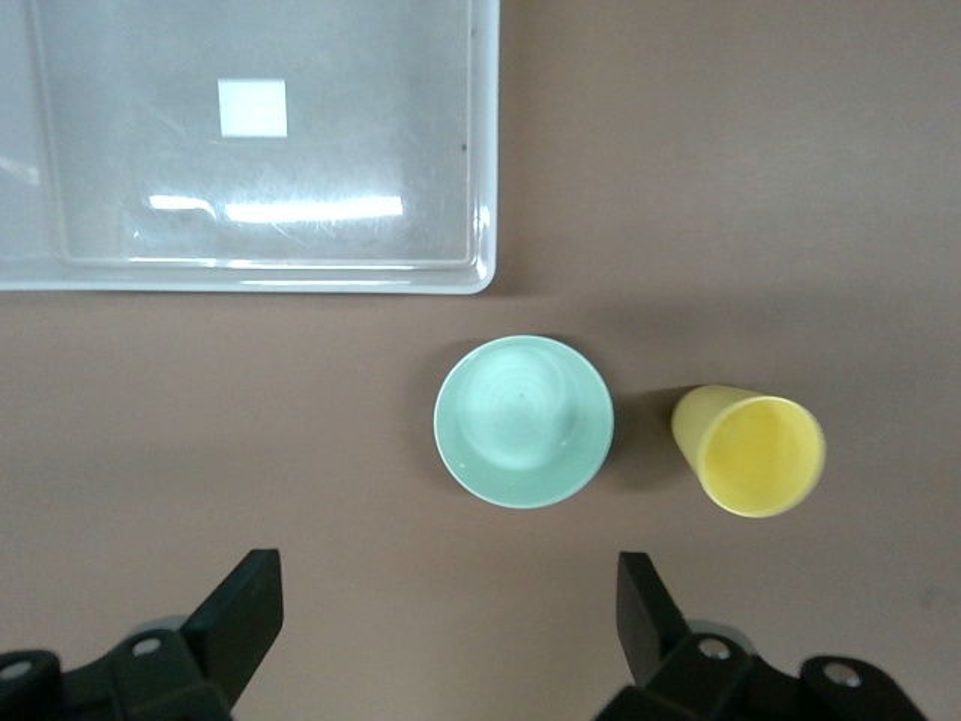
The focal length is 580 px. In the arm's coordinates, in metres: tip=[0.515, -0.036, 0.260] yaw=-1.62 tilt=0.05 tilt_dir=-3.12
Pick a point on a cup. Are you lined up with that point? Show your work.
Cup: pixel (753, 446)
Where the gripper would land: (469, 402)
Gap right in the image ~ 0.192 m
Gap up in the image ~ -0.027 m
Image right, in the arm's axes = (cos(yaw), sin(yaw)) = (cos(-1.62), sin(-1.62)) = (-0.049, -0.999)
Image up, in the arm's axes = (-sin(yaw), cos(yaw)) = (0.999, -0.049)
Move = gap right * image right + gap up * image up = 0.192 * (-0.049, -0.999) + (-0.027) * (0.999, -0.049) = (-0.036, -0.190) m
Goal = tip + move = (0.515, -0.036) + (-0.036, -0.190) = (0.479, -0.226) m
Distance to move = sqrt((-0.036)**2 + (-0.190)**2) = 0.193 m
Lined up (within 0.02 m)? 0.193 >= 0.02, so no
